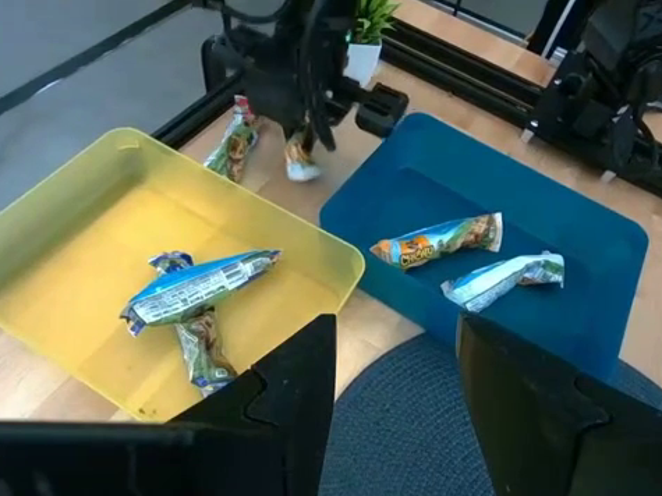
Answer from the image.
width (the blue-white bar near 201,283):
4.1 centimetres
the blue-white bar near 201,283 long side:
11.6 centimetres
